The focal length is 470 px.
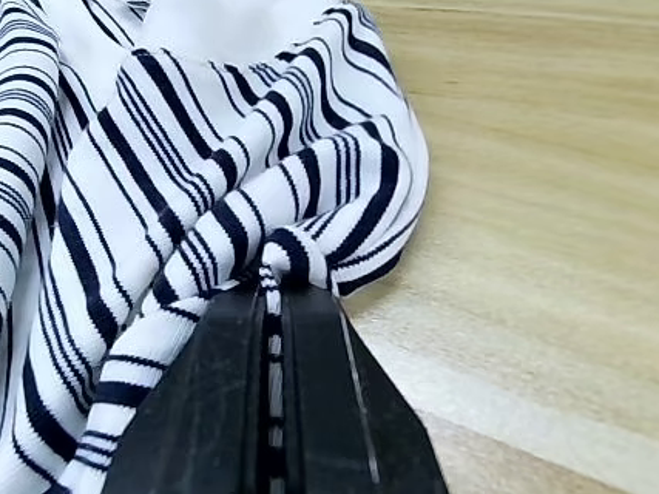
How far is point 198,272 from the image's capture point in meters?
0.088

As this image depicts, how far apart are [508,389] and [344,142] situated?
0.060 metres

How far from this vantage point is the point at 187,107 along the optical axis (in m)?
0.111

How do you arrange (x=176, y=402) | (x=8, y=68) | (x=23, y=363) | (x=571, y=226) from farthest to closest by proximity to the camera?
(x=8, y=68), (x=571, y=226), (x=23, y=363), (x=176, y=402)

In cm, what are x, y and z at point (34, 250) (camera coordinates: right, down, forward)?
(-7.0, 0.1, 10.5)

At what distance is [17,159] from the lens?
11.2 cm

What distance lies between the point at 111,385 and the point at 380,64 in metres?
0.100

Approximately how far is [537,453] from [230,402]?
0.174ft

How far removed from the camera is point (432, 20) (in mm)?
159

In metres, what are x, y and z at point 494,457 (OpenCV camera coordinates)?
(0.027, 0.035, 0.081)

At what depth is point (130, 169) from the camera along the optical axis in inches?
4.14

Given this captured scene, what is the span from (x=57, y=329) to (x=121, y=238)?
0.023 metres

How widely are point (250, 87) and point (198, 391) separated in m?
0.083

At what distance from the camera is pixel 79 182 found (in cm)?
10.4

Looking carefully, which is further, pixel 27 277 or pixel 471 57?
pixel 471 57

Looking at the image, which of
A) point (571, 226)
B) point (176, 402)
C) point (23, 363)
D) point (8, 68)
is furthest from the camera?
point (8, 68)

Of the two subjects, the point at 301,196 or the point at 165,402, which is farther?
the point at 301,196

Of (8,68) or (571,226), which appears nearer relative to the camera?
(571,226)

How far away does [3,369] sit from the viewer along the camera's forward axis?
87mm

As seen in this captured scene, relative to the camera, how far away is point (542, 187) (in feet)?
0.378

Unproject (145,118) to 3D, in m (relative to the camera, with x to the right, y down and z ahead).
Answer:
(-0.043, -0.030, 0.108)

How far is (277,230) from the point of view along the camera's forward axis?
0.309ft
